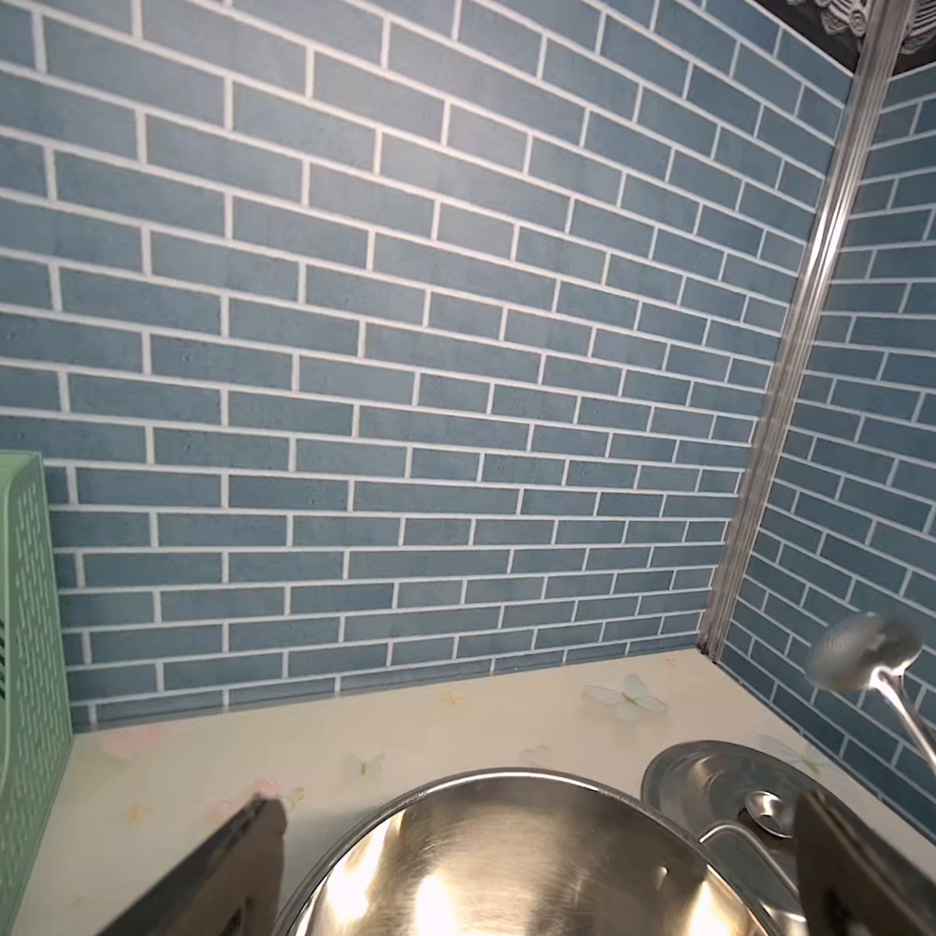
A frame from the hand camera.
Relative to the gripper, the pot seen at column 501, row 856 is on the left.
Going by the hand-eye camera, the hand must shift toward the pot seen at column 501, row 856 down.
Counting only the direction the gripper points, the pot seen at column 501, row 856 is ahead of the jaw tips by 14 cm.
